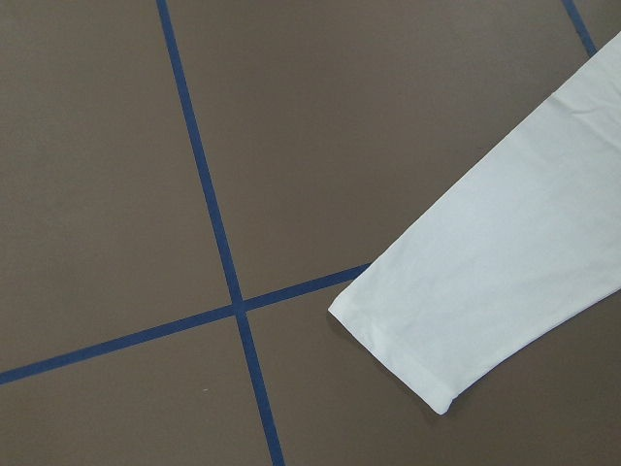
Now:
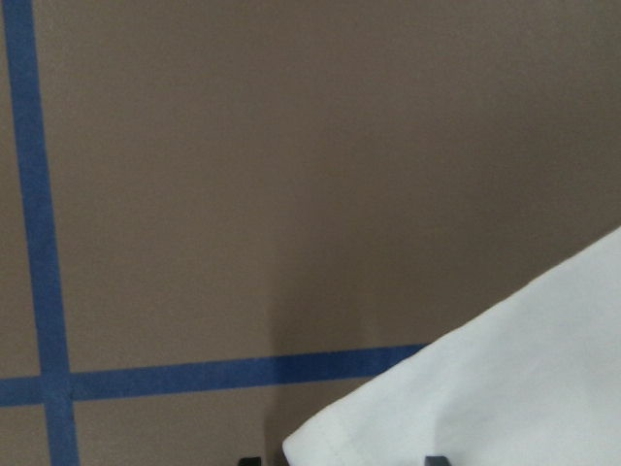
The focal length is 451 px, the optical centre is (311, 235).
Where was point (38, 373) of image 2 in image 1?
[230, 303]
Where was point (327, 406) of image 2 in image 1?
[341, 291]
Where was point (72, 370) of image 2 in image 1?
[244, 299]
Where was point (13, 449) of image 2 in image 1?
[225, 335]
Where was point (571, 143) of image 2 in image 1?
[405, 177]
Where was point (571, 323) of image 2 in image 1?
[424, 239]
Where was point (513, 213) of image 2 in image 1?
[391, 205]
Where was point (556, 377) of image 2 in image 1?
[424, 260]
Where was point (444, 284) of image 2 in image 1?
[373, 236]
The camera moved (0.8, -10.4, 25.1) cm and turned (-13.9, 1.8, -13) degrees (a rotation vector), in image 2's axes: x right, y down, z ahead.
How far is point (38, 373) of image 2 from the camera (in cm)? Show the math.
Same point in image 1: (230, 303)
Lens distortion: small
Corrected for the turn = (230, 303) rotated by (13.9, -1.8, 13) degrees = (215, 172)
Disparity in y = 172 − 373 = -201 px
Pixels from centre = 172 − 235 = -63 px
Depth = (focal length × move down − pixels from centre × move ahead) / disparity = (451 × (-10.4) − (-63) × 25.1) / (-201) = (-4690.4 − (-1581.3)) / (-201) = -3109.1 / (-201) = 15.5 cm
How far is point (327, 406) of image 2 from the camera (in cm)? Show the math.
Same point in image 1: (341, 291)
Lens distortion: small
Corrected for the turn = (341, 291) rotated by (13.9, -1.8, 13) degrees = (326, 186)
Disparity in y = 186 − 406 = -220 px
Pixels from centre = 186 − 235 = -49 px
Depth = (focal length × move down − pixels from centre × move ahead) / disparity = (451 × (-10.4) − (-49) × 25.1) / (-220) = (-4690.4 − (-1229.9)) / (-220) = -3460.5 / (-220) = 15.7 cm
